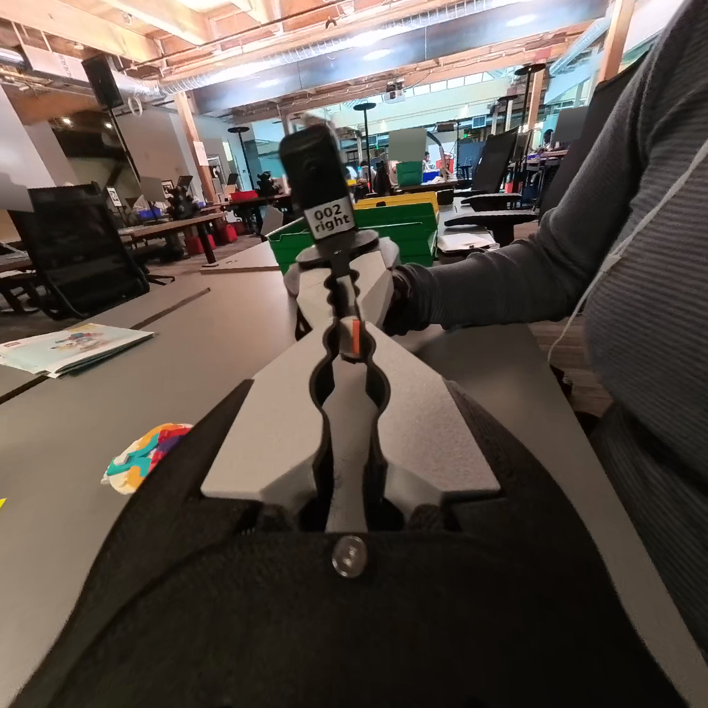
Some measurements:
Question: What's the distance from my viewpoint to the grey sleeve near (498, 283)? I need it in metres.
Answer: 0.33

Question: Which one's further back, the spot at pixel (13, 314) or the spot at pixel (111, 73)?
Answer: spot at pixel (13, 314)

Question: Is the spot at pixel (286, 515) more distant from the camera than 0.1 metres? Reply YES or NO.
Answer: NO

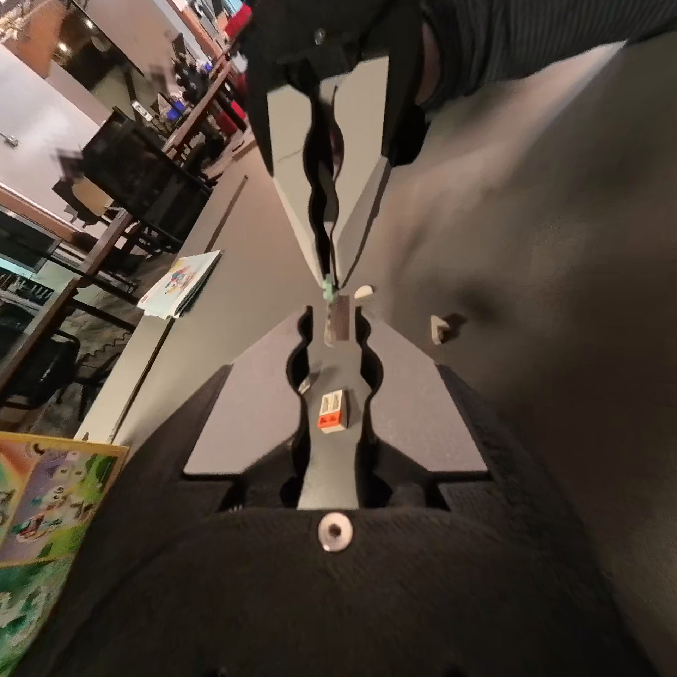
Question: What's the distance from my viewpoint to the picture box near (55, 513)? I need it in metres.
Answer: 0.28

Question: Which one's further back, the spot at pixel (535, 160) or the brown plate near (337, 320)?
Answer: spot at pixel (535, 160)

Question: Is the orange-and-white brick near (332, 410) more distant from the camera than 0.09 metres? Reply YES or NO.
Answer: YES

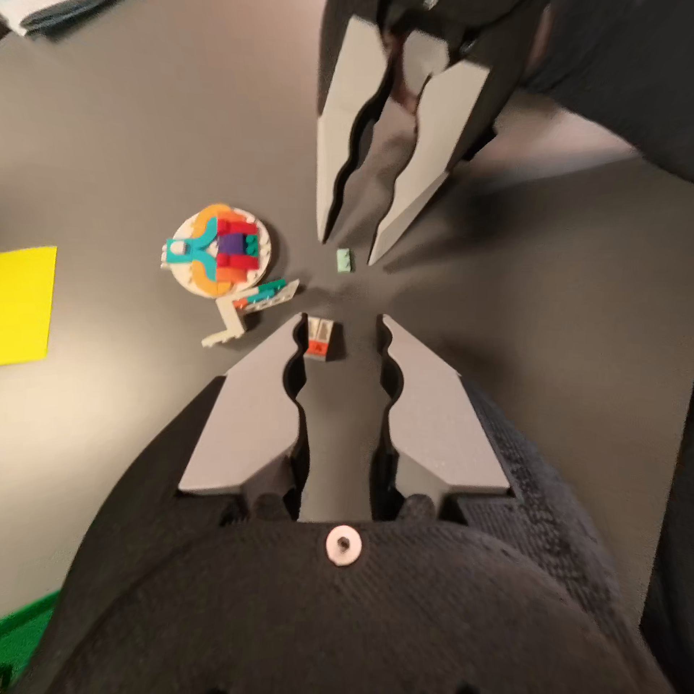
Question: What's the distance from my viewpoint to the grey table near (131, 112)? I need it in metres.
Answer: 0.23

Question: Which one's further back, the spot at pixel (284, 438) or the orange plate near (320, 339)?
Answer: orange plate near (320, 339)

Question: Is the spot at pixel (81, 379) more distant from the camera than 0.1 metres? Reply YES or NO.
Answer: YES

